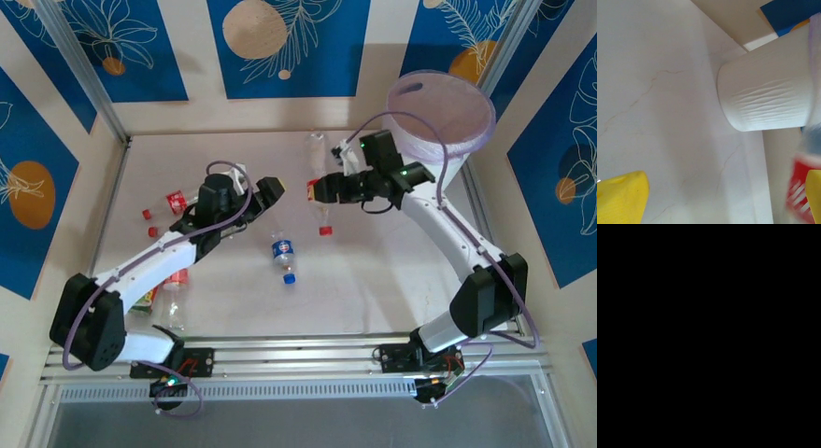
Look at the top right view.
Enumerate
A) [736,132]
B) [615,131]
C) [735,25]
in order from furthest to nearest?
1. [735,25]
2. [736,132]
3. [615,131]

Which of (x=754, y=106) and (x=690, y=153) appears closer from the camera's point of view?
(x=690, y=153)

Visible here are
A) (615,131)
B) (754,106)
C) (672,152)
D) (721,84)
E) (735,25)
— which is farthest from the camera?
(735,25)

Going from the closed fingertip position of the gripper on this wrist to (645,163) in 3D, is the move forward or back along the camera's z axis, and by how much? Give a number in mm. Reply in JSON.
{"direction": "forward", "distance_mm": 196}

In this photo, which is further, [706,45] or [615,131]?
[706,45]

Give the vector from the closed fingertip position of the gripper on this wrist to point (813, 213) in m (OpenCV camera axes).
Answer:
(0.041, 0.014, -0.009)

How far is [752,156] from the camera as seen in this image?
57.8cm

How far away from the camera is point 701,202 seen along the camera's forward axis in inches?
14.35

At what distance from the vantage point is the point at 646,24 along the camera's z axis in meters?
0.343

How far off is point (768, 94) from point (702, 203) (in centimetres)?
27.0

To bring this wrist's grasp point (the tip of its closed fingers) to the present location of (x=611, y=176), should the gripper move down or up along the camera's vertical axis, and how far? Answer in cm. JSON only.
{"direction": "down", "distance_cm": 5.0}

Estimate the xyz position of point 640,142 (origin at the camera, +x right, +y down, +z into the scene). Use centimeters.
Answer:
(-10.5, 4.6, 28.9)

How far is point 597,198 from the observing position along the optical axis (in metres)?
0.073

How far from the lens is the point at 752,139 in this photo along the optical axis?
0.603 meters

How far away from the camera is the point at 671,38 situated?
39.0 cm

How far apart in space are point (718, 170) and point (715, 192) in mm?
48

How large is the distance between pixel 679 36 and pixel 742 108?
22.4cm

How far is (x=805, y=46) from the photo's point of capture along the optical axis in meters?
0.352

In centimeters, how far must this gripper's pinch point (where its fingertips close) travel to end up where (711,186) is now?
33.1

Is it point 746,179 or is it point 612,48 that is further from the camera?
point 746,179

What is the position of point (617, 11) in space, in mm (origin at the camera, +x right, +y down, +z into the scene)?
(-145, -159, 302)

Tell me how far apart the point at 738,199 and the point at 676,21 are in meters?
0.455

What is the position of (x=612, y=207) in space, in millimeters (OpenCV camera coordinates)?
(-35, 34, 69)

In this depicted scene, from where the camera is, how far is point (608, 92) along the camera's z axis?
0.873ft

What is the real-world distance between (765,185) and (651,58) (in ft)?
1.748

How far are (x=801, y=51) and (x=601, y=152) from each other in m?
0.383

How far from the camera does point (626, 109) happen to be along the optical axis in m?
0.281
